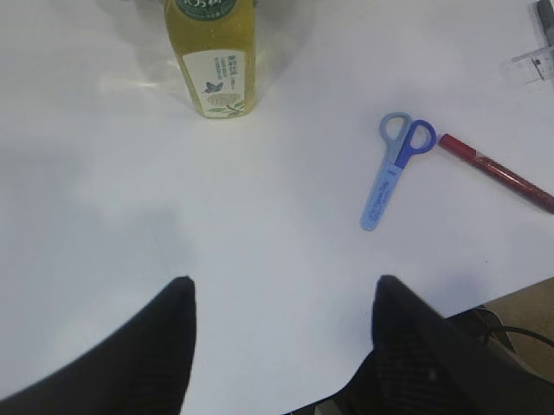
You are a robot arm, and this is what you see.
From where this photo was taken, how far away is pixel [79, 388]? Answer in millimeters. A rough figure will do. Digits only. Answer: 68
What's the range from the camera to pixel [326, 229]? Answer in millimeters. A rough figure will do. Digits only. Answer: 396
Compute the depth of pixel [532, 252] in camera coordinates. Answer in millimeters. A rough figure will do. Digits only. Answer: 400
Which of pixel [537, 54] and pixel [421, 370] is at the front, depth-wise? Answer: pixel [421, 370]
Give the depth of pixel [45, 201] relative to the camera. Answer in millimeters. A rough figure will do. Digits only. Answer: 389
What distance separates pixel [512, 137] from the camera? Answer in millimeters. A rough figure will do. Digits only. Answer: 422
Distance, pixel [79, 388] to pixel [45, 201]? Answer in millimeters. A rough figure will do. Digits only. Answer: 368
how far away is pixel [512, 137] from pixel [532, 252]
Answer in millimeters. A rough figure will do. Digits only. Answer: 113
